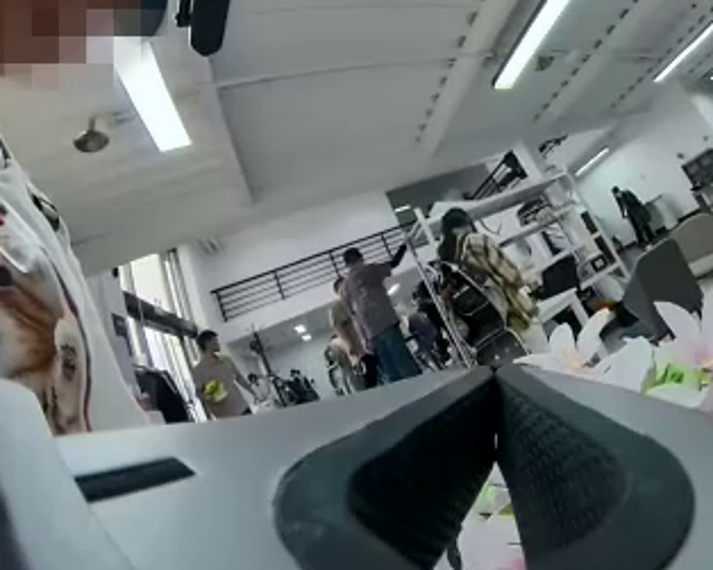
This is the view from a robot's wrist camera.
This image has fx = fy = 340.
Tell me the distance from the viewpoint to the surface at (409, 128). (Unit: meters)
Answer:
That's 3.39 m.
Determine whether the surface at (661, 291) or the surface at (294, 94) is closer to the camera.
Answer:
The surface at (661, 291) sits closer.
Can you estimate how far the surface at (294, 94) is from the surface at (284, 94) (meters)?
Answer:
Estimated: 0.07 m.
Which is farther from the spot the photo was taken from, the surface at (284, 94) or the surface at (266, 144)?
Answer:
The surface at (266, 144), by depth.
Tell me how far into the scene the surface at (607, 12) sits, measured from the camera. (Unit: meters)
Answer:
The depth is 2.05 m.
